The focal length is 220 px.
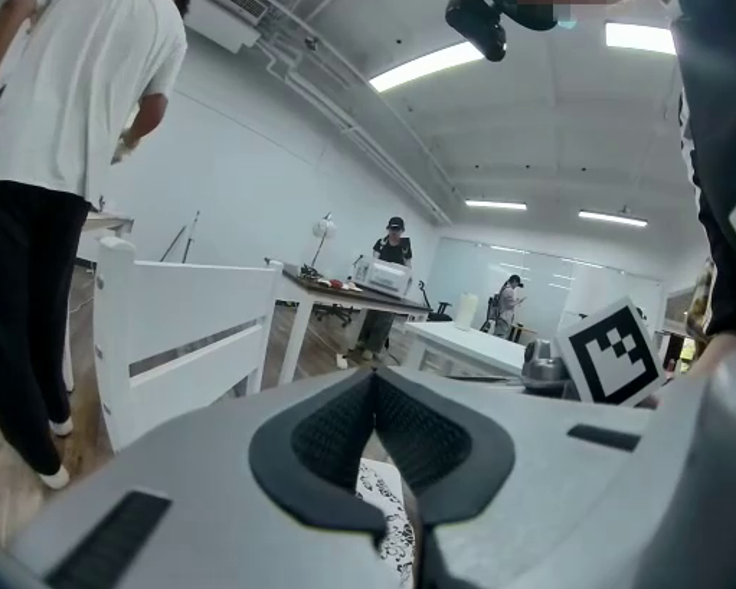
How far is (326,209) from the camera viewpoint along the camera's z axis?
3194mm

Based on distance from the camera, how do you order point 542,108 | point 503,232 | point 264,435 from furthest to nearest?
point 503,232 → point 542,108 → point 264,435

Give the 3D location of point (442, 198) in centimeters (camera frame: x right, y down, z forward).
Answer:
(192.9, -244.4, 503.0)

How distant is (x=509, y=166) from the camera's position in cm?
337.0

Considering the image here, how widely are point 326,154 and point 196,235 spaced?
7.037ft

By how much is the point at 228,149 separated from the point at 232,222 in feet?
2.95

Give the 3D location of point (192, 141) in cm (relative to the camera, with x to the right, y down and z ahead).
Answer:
(-198.7, -161.4, 166.5)

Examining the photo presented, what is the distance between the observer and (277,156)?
240.1 centimetres

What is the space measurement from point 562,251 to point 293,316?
523.7cm

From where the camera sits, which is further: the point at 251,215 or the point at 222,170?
the point at 251,215

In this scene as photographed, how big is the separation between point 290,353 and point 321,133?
314.9 centimetres

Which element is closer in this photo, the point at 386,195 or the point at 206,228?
the point at 206,228

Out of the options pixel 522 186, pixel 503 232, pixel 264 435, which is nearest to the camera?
pixel 264 435

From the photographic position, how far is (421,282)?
4.71 meters

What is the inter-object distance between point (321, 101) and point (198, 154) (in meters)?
1.63

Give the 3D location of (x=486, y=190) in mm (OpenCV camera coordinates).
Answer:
(2857, -2433, 4444)

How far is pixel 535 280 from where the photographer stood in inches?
153.52

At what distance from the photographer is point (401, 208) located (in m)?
4.39

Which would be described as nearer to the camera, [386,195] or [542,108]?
[542,108]

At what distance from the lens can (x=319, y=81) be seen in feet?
7.02

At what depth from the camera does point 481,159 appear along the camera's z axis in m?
3.48

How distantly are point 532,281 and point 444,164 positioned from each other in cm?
321.4

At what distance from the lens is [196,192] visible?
1.93 metres
